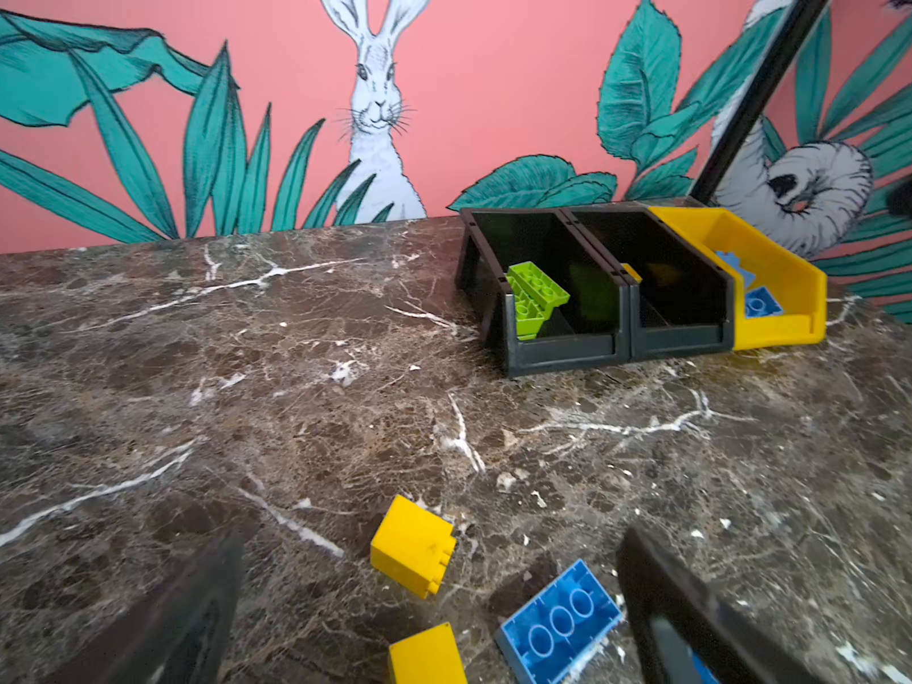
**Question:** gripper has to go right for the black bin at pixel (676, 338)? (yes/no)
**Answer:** Yes

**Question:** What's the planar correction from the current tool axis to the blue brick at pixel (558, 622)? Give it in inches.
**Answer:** Right by 3.0 in; down by 5.7 in

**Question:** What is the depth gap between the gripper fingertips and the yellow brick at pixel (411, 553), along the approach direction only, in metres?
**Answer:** 0.079 m

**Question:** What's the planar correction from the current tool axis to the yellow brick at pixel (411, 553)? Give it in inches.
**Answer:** Left by 0.2 in; down by 4.5 in

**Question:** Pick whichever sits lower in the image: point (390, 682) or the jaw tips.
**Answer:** Point (390, 682)

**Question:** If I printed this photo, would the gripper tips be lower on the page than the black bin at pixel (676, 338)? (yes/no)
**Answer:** Yes

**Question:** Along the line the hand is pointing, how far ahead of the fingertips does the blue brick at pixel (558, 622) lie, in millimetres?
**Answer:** 61 mm

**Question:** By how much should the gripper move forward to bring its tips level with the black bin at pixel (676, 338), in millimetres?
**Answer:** 257 mm

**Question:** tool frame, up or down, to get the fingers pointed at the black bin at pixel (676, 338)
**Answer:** Down

